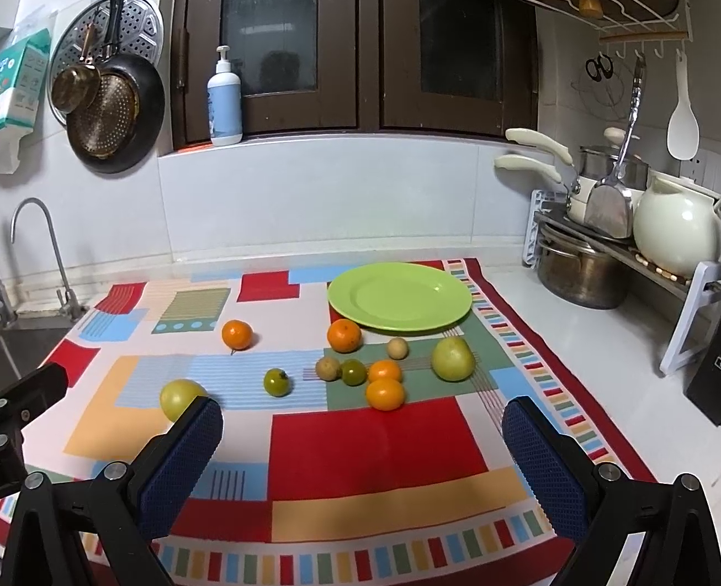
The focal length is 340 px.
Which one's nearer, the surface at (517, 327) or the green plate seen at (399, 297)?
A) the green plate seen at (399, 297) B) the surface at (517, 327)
B) the surface at (517, 327)
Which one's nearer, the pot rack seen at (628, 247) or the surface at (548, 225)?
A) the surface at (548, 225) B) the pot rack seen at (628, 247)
B) the pot rack seen at (628, 247)
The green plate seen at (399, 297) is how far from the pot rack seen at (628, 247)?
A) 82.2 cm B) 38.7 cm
B) 38.7 cm
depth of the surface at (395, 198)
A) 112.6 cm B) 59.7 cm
B) 59.7 cm
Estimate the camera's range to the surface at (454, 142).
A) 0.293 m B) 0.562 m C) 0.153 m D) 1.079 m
B) 0.562 m
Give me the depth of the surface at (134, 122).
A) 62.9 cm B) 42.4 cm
B) 42.4 cm
